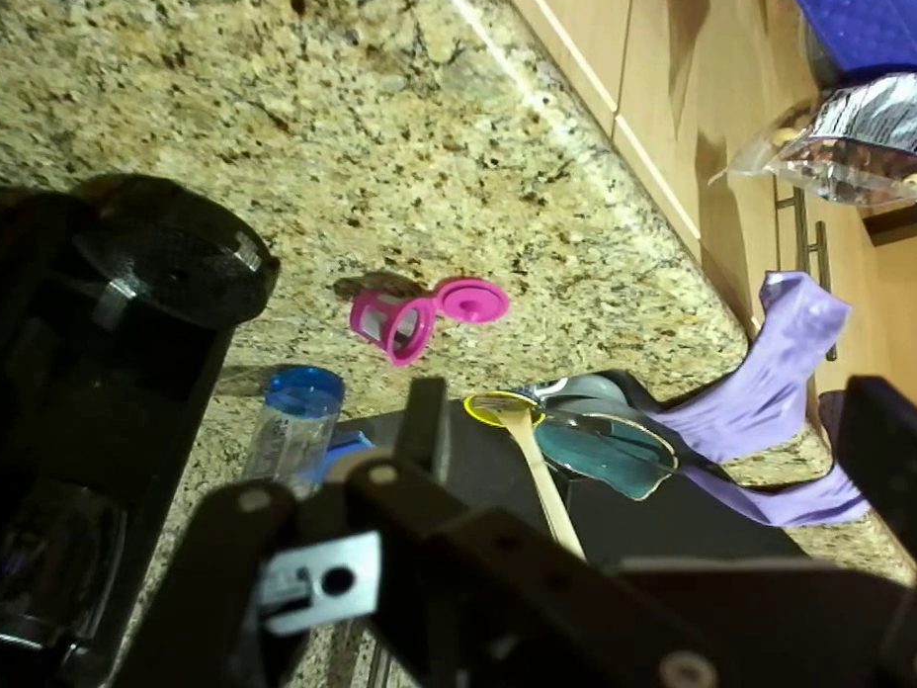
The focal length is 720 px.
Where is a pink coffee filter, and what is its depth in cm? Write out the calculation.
Location: (387, 322)
Opposite edges: (356, 332), (507, 310)
Span in pixels = √((507 − 356)² + (332 − 310)²) = 153 px
Actual span ≈ 10.9 cm
Depth = focal length × actual span ÷ span in pixels = 720 × 10.9 ÷ 153 = 51.3 cm
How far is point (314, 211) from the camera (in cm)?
47.1
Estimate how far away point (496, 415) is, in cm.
86.8
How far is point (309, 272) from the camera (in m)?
0.53
